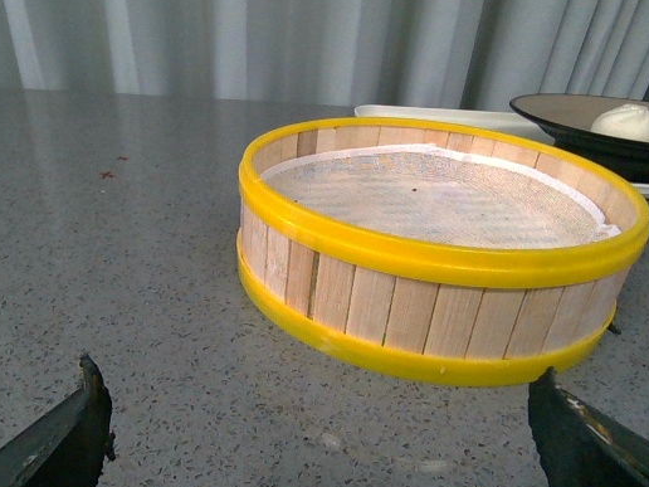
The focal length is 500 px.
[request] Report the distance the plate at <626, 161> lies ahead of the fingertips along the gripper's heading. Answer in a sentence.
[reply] The remaining forward travel before the fingers are even with the plate at <626, 161> is 29.4 cm.
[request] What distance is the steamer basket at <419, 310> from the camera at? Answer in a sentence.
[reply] Along the camera's viewing axis, the steamer basket is 20.8 cm out.
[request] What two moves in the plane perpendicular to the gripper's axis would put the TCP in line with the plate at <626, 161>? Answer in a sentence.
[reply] Aligning the claw with the plate at <626, 161> in the gripper's own frame takes 25.9 cm right and 3.2 cm down.
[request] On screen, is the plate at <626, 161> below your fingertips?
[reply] No.
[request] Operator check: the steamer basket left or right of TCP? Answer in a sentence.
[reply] To line up with the steamer basket, the gripper must shift right.
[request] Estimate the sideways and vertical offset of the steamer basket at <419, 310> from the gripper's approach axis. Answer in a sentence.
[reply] To line the gripper up with the steamer basket at <419, 310> in its own frame, it should move 5.3 cm right and 4.1 cm down.
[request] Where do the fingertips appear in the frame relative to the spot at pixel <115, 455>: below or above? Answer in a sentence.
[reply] In the frame, the fingertips are above the spot at pixel <115, 455>.
